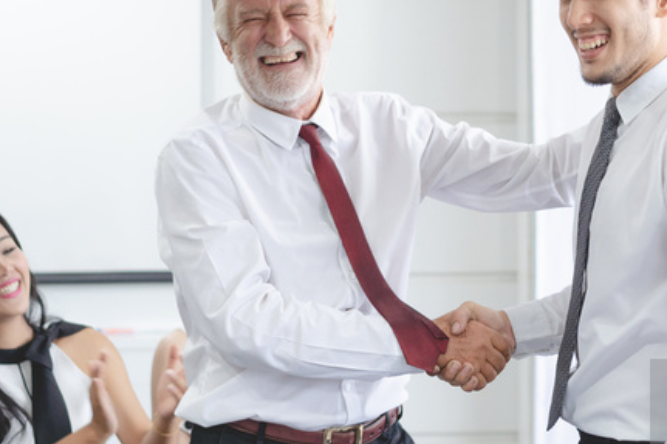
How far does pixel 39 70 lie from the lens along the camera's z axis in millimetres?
3804

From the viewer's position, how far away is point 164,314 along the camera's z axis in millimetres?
3803

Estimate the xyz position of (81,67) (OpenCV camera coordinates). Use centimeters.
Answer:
(-88, -54, 381)

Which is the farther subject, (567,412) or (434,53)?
(434,53)

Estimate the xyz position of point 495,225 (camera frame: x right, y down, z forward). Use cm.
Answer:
(56, 1, 369)

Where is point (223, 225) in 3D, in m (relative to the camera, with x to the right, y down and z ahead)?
(-0.20, 0.01, 2.02)

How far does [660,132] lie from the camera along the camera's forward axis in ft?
5.39

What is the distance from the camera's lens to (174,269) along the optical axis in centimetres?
210

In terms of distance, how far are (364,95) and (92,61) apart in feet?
5.84

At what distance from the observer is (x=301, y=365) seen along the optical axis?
1.96m

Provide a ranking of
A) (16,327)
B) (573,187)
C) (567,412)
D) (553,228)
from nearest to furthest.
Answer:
1. (567,412)
2. (573,187)
3. (16,327)
4. (553,228)

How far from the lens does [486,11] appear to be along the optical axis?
3667 millimetres

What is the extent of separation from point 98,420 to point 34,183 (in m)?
1.61

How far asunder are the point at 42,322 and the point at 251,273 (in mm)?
924

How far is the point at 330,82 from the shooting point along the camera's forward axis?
3.66 metres

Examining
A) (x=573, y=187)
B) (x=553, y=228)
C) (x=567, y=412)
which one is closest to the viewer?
(x=567, y=412)

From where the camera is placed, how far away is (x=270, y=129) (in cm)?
211

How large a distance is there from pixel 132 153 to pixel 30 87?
0.42 metres

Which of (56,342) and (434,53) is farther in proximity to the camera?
(434,53)

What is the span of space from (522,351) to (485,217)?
159 centimetres

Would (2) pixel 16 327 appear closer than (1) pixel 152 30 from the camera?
Yes

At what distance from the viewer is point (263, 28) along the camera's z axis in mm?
2109

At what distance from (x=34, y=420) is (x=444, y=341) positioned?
1.05 m
